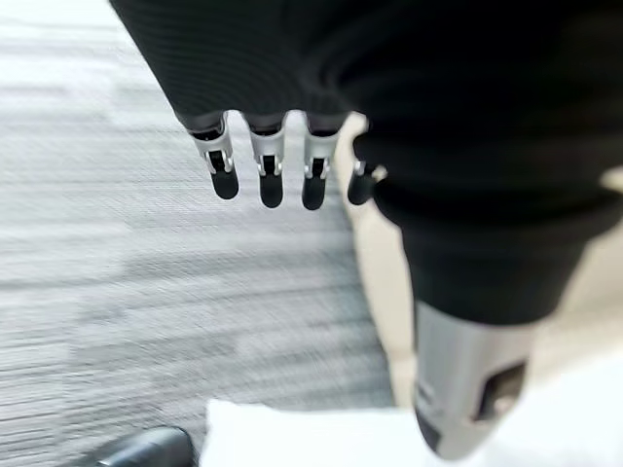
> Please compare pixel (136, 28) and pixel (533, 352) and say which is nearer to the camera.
pixel (136, 28)
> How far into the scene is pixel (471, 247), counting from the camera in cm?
5.5
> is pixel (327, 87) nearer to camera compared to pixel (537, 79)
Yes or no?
no
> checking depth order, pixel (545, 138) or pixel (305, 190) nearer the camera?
pixel (545, 138)
